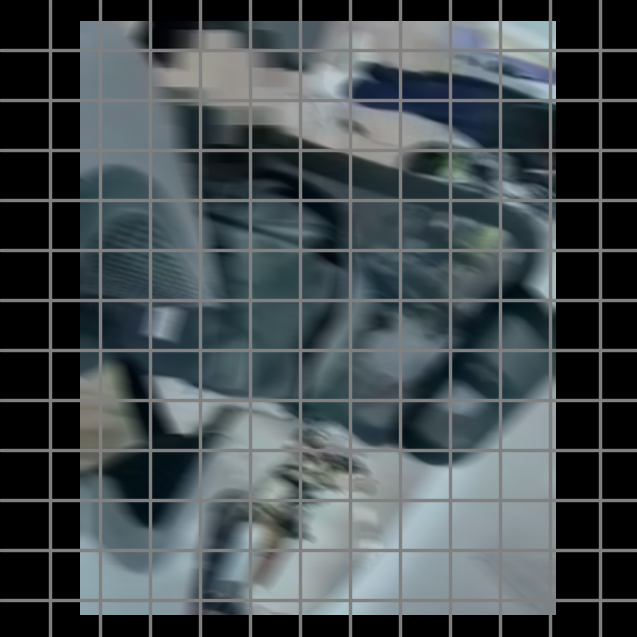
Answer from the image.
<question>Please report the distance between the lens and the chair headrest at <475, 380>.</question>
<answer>14.0 in</answer>
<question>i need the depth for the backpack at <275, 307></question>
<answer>10.7 in</answer>
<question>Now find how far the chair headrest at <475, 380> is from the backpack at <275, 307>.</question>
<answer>13.8 in</answer>
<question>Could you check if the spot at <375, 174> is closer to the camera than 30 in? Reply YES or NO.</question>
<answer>YES</answer>
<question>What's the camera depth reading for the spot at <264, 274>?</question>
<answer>10.1 in</answer>
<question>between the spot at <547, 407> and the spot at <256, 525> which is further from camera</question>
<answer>the spot at <547, 407></answer>
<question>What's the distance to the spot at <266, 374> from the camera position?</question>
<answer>11.6 in</answer>
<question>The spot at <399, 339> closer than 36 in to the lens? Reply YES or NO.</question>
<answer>YES</answer>
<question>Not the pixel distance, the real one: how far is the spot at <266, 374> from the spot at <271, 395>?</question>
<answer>1.2 in</answer>
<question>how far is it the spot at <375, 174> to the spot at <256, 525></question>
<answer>17.7 in</answer>
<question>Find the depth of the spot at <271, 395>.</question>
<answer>11.9 in</answer>
